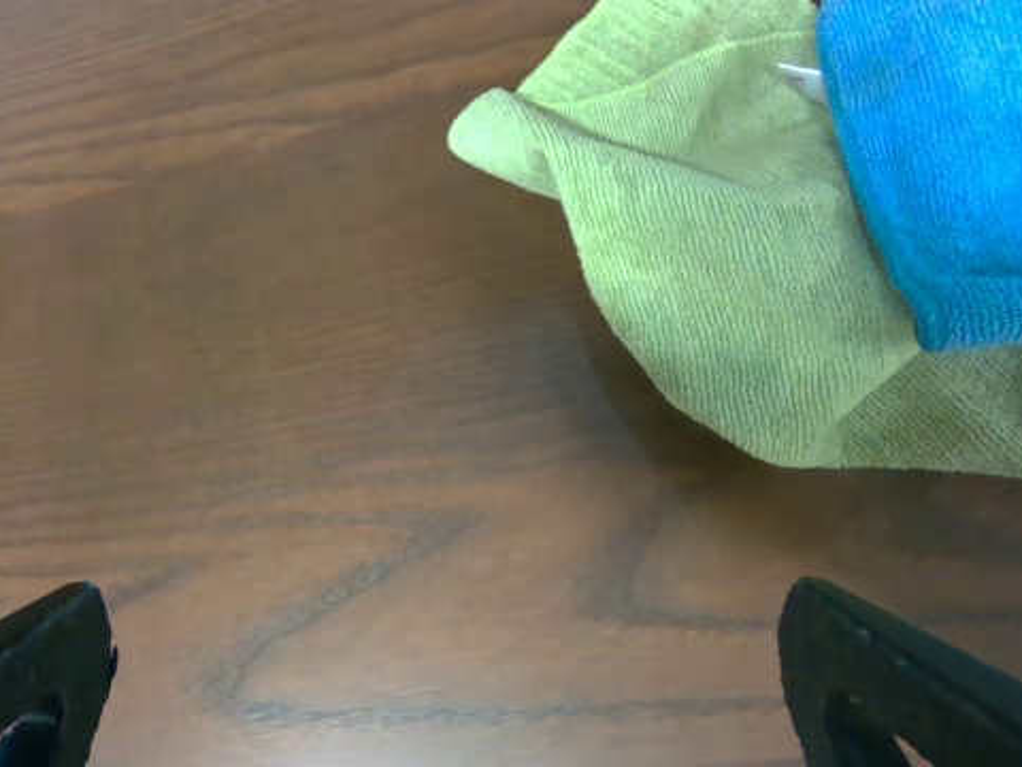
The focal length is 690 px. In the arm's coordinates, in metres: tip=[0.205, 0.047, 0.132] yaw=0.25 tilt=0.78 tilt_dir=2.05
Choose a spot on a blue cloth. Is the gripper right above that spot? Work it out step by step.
Blue cloth: at (974, 84)
Spot straight below the gripper: (532, 624)
Gap right in the image ≈ 0.138 m
Gap up in the image ≈ 0.147 m
Image right, in the arm's axes = (cos(yaw), sin(yaw)) = (cos(0.25), sin(0.25)) = (0.969, 0.247)
Image up, in the arm's axes = (-sin(yaw), cos(yaw)) = (-0.247, 0.969)
Move = gap right × image right + gap up × image up = 0.138 × (0.969, 0.247) + 0.147 × (-0.247, 0.969) = (0.097, 0.177) m
Goal = tip + move = (0.205, 0.047) + (0.097, 0.177) = (0.302, 0.224) m
Length of the move = √(0.097² + 0.177²) = 0.202 m
Lined up (within 0.02 m)? 0.202 ≥ 0.02, so no
